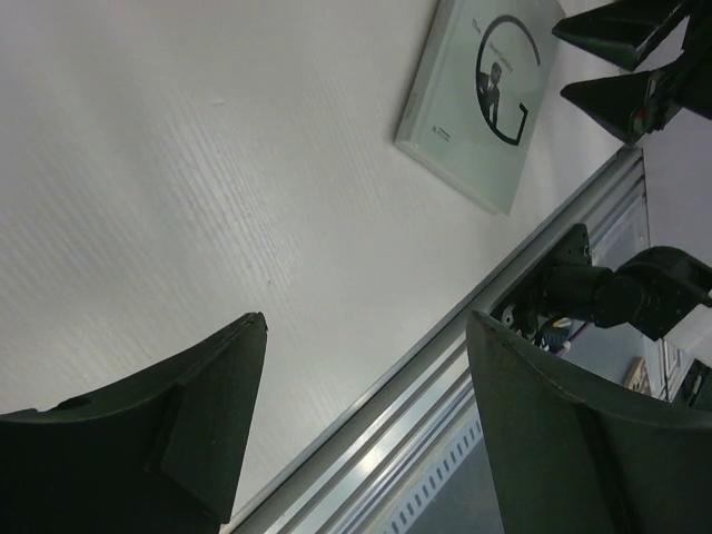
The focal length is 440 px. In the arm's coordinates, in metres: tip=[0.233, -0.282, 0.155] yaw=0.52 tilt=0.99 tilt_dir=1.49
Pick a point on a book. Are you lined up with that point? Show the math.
Book: at (481, 82)
Spot straight below the gripper: (213, 281)
Gap right in the image ≈ 0.228 m
Gap up in the image ≈ 0.151 m
Image right, in the arm's axes = (cos(yaw), sin(yaw)) = (cos(0.52), sin(0.52)) = (0.868, 0.497)
Image up, in the arm's axes = (-sin(yaw), cos(yaw)) = (-0.497, 0.868)
Move = gap right × image right + gap up × image up = 0.228 × (0.868, 0.497) + 0.151 × (-0.497, 0.868) = (0.123, 0.244) m
New position = tip + move = (0.233, -0.282) + (0.123, 0.244) = (0.356, -0.038) m
Length of the move = √(0.123² + 0.244²) = 0.273 m
Lined up (within 0.02 m)? 0.273 ≥ 0.02, so no
